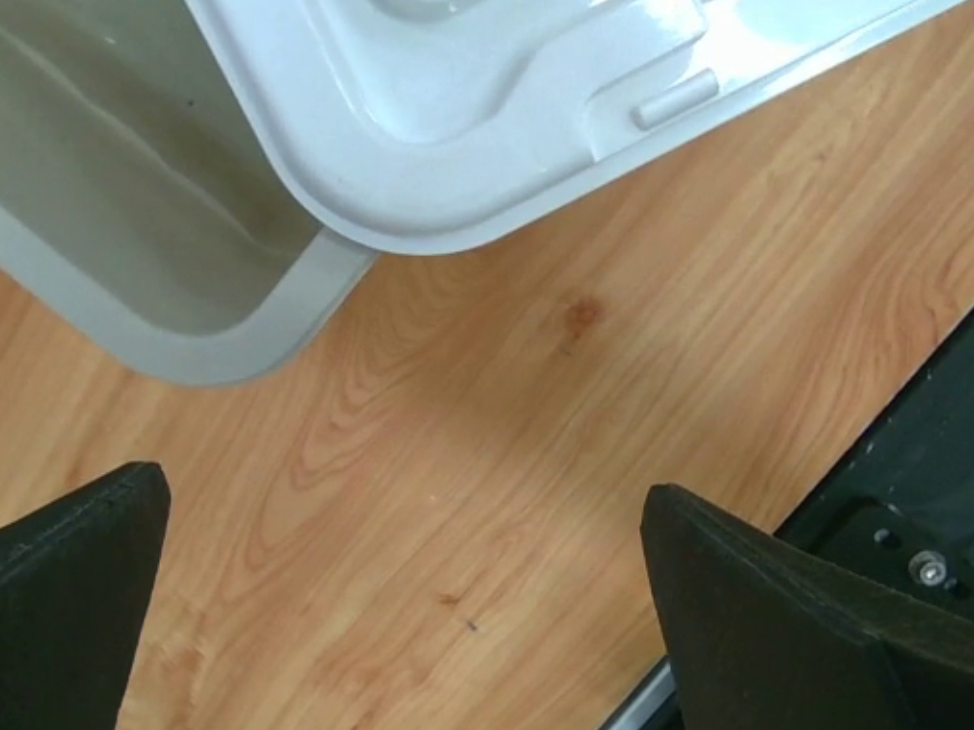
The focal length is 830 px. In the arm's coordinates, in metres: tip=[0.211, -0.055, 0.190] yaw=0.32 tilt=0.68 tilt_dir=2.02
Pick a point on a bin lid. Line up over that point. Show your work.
Bin lid: at (471, 60)
Where the gripper would land: (457, 343)
Gap right in the image ≈ 0.010 m
Gap up in the image ≈ 0.076 m
Image right, in the arm's axes = (cos(yaw), sin(yaw)) = (cos(0.32), sin(0.32)) = (0.949, 0.315)
Image up, in the arm's axes = (-sin(yaw), cos(yaw)) = (-0.315, 0.949)
Move = gap right × image right + gap up × image up = 0.010 × (0.949, 0.315) + 0.076 × (-0.315, 0.949) = (-0.014, 0.075) m
Target = tip + move = (0.211, -0.055) + (-0.014, 0.075) = (0.197, 0.020) m
Distance to move = √((-0.014)² + 0.075²) = 0.076 m
Lined up before moving (within 0.02 m)? 0.076 ≥ 0.02, so no
